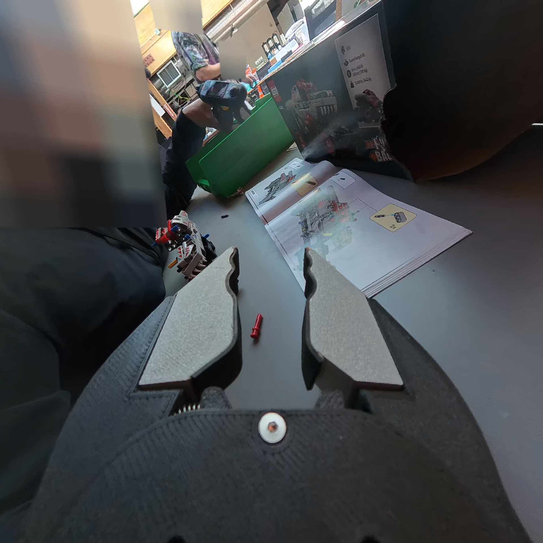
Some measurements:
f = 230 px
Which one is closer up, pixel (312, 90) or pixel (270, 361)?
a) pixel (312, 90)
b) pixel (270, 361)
b

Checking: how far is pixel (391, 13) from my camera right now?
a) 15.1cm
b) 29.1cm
a

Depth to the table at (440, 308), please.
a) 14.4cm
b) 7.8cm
a

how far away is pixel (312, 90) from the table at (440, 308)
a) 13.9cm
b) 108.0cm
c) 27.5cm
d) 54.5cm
c

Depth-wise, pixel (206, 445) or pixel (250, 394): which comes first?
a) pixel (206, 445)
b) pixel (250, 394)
a

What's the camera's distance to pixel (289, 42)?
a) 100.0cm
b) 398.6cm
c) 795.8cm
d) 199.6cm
b

